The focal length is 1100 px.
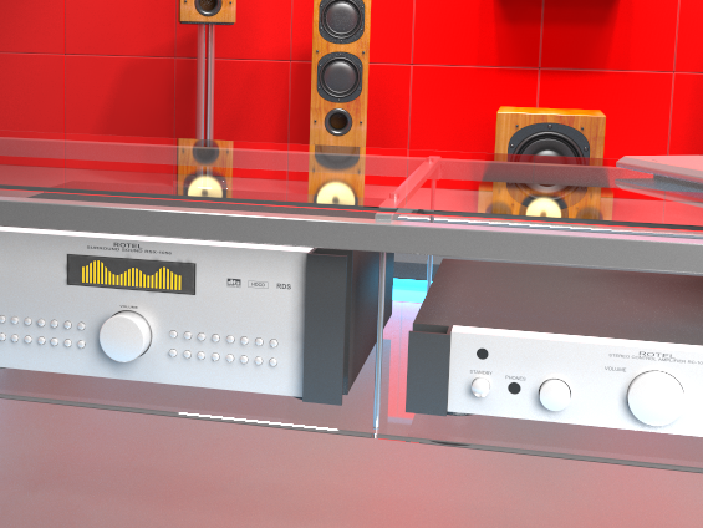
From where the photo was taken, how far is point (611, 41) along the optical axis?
14.0 feet

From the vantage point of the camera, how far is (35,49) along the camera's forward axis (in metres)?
4.67

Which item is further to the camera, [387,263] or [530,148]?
[530,148]

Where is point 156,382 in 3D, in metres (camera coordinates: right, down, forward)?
(-0.20, 0.12, 1.14)

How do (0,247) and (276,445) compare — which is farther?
(276,445)

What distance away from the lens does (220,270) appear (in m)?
1.05

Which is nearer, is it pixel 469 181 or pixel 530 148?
pixel 469 181

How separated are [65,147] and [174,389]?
423 millimetres

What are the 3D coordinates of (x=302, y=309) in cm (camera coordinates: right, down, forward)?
(-5, 4, 105)

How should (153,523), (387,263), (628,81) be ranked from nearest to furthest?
(387,263) → (153,523) → (628,81)

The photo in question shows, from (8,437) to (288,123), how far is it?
2.50m

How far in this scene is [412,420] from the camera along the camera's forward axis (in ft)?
3.49

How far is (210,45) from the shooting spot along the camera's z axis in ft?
13.2

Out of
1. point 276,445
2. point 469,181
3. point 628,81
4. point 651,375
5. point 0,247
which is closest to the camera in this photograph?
point 651,375

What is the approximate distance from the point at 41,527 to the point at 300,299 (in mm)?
1053

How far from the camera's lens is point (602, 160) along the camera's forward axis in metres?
1.45

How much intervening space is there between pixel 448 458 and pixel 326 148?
1.01m

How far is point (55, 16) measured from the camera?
15.2 feet

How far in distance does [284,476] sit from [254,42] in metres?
2.71

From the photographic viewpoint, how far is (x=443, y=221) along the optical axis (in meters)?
3.72

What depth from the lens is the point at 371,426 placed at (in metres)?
1.04

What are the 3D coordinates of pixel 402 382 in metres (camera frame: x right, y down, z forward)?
(0.05, 0.12, 1.18)

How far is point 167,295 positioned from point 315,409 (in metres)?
0.18
